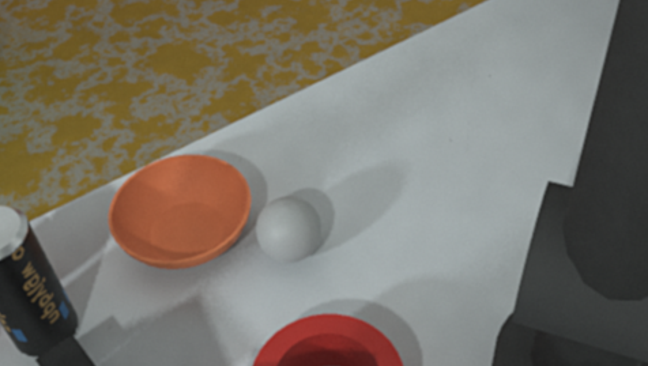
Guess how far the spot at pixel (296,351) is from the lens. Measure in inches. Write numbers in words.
twenty-three inches
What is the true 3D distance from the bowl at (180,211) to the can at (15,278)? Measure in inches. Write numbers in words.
eight inches
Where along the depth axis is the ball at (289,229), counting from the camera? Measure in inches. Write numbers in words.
twenty-five inches
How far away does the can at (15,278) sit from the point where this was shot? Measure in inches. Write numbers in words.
twenty-two inches
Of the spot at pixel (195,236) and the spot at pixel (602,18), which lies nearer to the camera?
the spot at pixel (195,236)
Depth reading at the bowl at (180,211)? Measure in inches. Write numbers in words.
twenty-nine inches
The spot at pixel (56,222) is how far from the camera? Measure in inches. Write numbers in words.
twenty-nine inches
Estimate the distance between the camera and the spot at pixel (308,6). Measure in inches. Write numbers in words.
ninety-six inches
